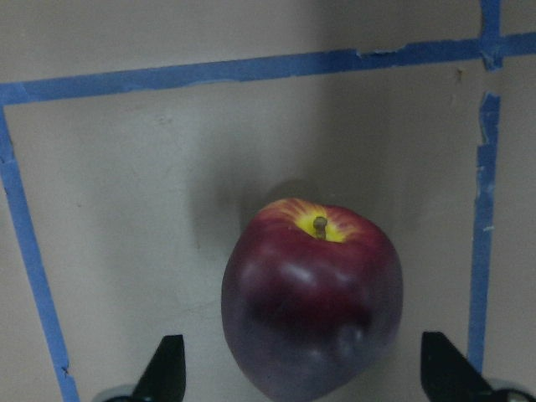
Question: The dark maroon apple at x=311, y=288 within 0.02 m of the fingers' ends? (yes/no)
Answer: no

